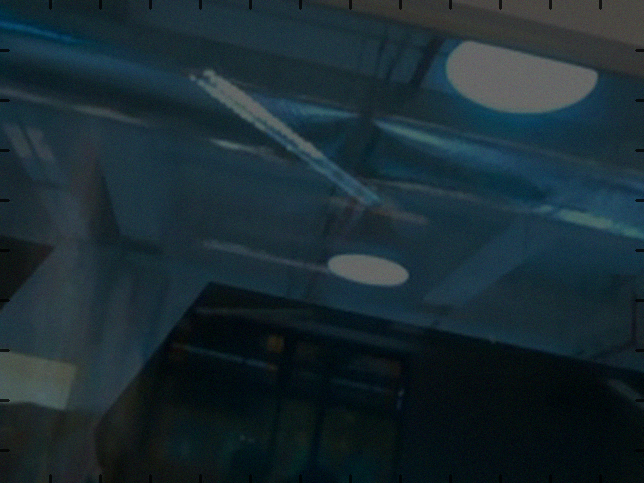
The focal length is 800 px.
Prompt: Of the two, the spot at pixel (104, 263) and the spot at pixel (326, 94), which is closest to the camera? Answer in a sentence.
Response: It's the spot at pixel (104, 263).

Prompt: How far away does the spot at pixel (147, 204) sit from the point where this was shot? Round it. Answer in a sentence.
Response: It's 2.9 meters away.

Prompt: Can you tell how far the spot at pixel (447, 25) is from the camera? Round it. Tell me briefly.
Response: Depth: 1.1 meters.

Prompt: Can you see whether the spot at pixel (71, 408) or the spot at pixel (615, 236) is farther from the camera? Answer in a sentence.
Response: I'd go with the spot at pixel (615, 236).

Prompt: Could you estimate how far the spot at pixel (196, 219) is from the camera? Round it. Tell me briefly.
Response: Roughly 2.9 meters from the viewpoint.

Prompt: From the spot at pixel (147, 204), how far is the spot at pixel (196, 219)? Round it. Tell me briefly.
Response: Roughly 0.2 meters.

